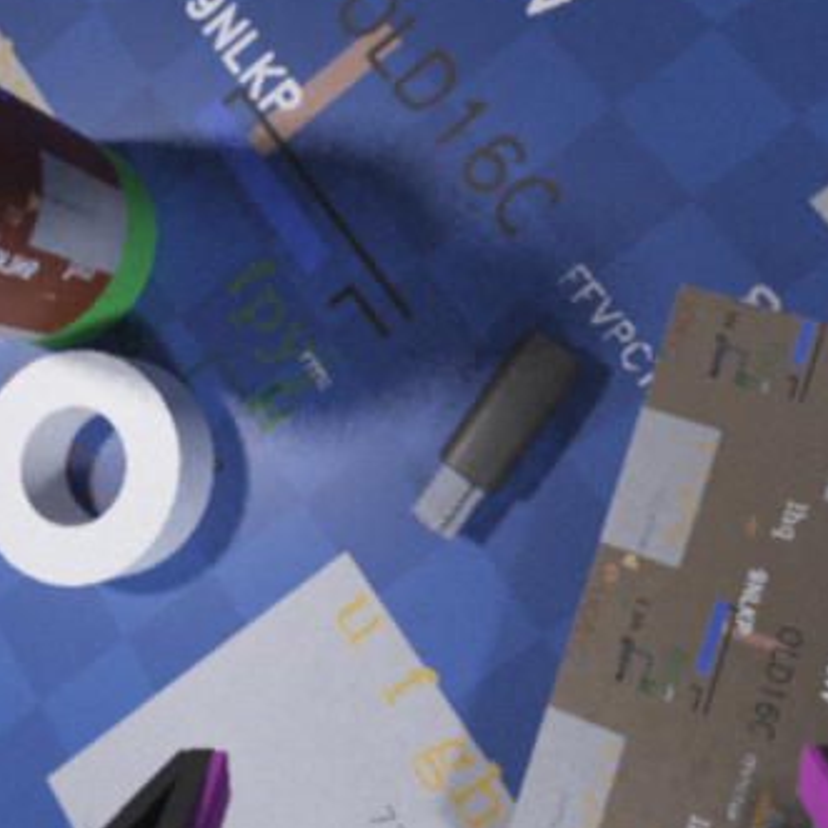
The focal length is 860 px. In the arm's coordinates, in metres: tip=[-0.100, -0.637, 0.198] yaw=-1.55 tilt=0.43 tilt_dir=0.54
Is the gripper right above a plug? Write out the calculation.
Plug: at (499, 431)
Spot straight below the gripper: (573, 611)
Error right in the image: about -0.015 m
Error up in the image: about 0.044 m
Image right, in the arm's axes = (cos(yaw), sin(yaw)) = (cos(-1.55), sin(-1.55)) = (0.021, -1.000)
Image up, in the arm's axes = (-sin(yaw), cos(yaw)) = (1.000, 0.021)
Move = error right * image right + error up * image up = -0.015 * (0.021, -1.000) + 0.044 * (1.000, 0.021) = (0.044, 0.016) m
Goal = tip + move = (-0.100, -0.637) + (0.044, 0.016) = (-0.056, -0.621) m
Distance to move = sqrt(0.044^2 + 0.016^2) = 0.047 m
Lined up (within 0.02 m)? 0.047 >= 0.02, so no
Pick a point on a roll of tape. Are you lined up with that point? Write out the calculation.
Roll of tape: at (38, 481)
Spot straight below the gripper: (573, 611)
Error right in the image: about -0.142 m
Error up in the image: about 0.032 m
Image right, in the arm's axes = (cos(yaw), sin(yaw)) = (cos(-1.55), sin(-1.55)) = (0.021, -1.000)
Image up, in the arm's axes = (-sin(yaw), cos(yaw)) = (1.000, 0.021)
Move = error right * image right + error up * image up = -0.142 * (0.021, -1.000) + 0.032 * (1.000, 0.021) = (0.029, 0.143) m
Goal = tip + move = (-0.100, -0.637) + (0.029, 0.143) = (-0.071, -0.494) m
Distance to move = sqrt(0.029^2 + 0.143^2) = 0.146 m
Lined up (within 0.02 m)? 0.146 >= 0.02, so no
